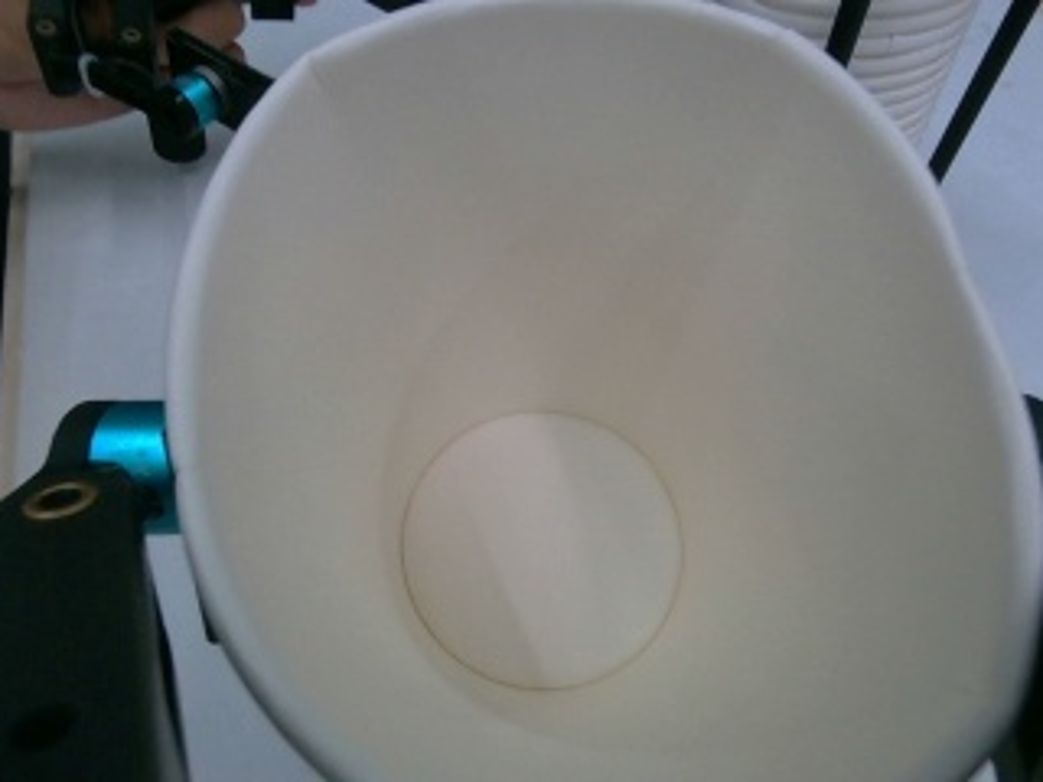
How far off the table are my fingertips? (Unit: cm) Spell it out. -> Nine centimetres.
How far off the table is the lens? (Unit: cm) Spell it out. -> Nineteen centimetres.
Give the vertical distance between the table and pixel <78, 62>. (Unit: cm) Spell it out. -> Eight centimetres.
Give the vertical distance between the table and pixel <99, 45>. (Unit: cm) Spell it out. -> Eight centimetres.
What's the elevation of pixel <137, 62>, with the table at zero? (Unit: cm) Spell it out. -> Eight centimetres.
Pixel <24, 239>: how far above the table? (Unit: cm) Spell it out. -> Zero centimetres.
